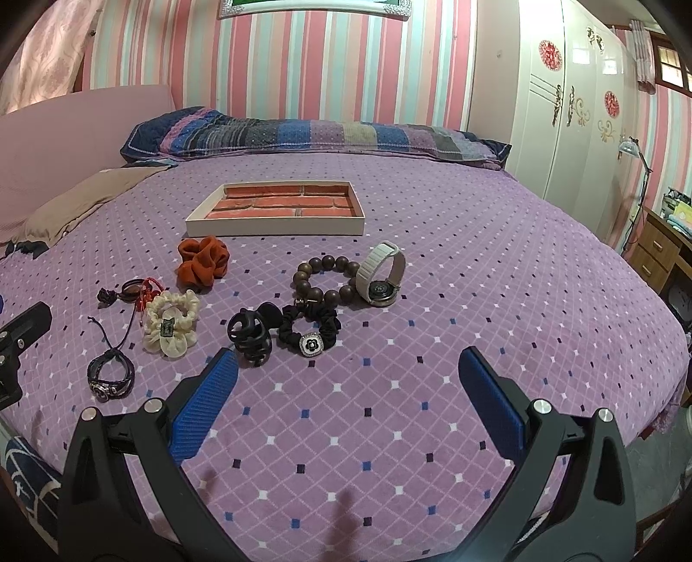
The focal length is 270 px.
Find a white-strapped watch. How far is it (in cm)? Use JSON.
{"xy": [378, 293], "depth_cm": 32.4}
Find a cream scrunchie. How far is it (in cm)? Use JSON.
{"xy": [176, 307], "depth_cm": 26.8}
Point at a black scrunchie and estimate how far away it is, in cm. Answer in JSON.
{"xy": [320, 313], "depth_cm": 28.4}
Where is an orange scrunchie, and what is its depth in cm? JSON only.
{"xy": [205, 260], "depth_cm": 29.7}
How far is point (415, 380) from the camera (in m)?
0.236
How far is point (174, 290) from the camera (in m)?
0.308
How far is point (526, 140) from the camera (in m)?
1.189
